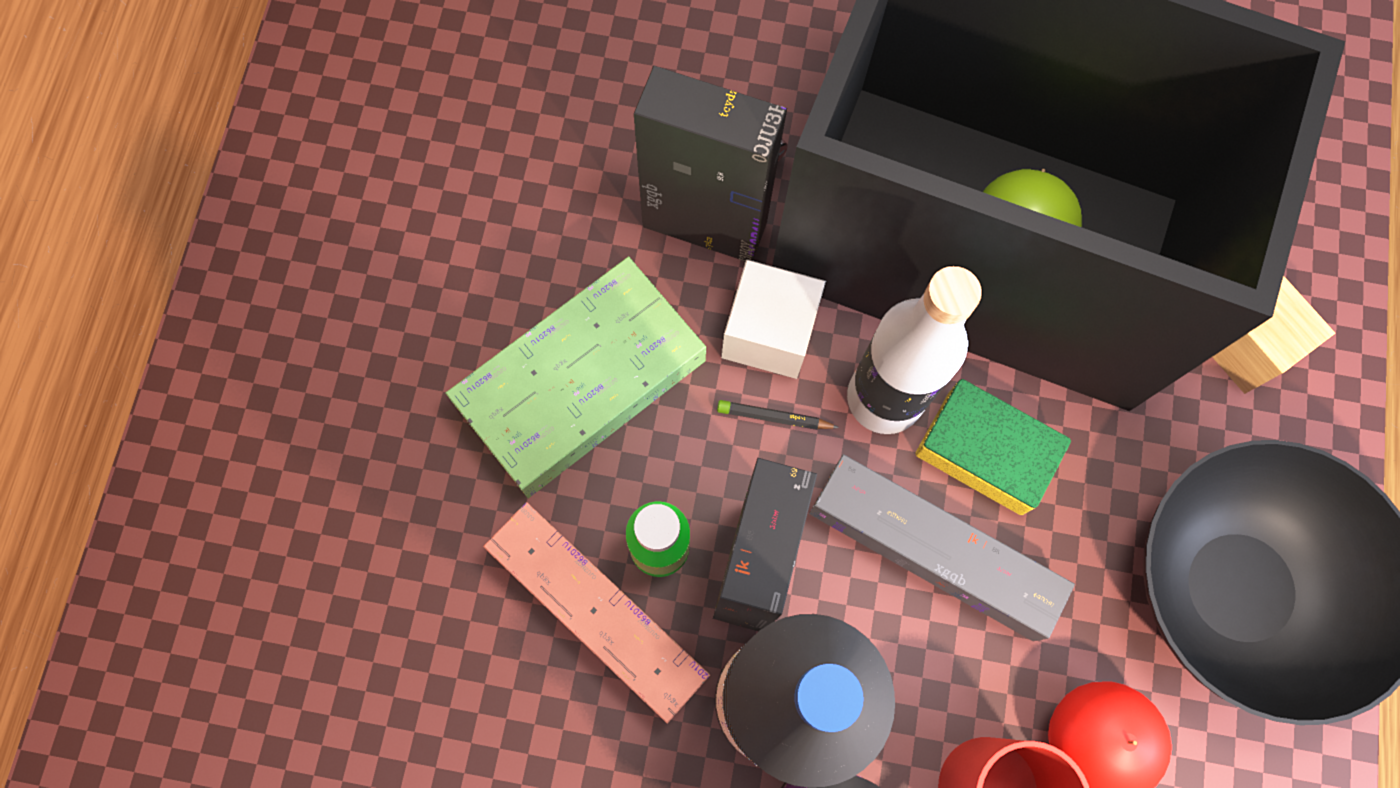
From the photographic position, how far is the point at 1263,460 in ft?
2.677

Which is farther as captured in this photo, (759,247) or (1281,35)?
(759,247)

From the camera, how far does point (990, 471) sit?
0.820 metres

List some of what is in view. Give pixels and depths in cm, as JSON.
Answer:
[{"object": "bowl", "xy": [1279, 581], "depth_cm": 83.5}, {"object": "bottle", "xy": [807, 700], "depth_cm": 51.0}]

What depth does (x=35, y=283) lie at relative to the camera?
72.0 cm

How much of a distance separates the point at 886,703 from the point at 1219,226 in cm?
43.5

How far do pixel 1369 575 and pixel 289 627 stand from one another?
0.785 metres

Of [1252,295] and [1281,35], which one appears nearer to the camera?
[1252,295]

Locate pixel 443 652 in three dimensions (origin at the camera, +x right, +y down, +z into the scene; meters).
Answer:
(-0.187, 0.188, 0.816)

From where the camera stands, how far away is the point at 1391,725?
4.640ft

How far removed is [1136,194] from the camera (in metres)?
0.920

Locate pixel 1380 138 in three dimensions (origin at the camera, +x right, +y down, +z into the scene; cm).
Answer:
(57.2, -21.5, 94.1)

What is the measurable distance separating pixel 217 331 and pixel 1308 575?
0.854 metres

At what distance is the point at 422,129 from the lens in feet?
3.048

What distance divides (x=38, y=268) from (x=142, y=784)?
14.32 inches

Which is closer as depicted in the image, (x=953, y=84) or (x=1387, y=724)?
(x=953, y=84)

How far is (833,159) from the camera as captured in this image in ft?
2.246

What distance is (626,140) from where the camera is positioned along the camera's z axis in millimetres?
929
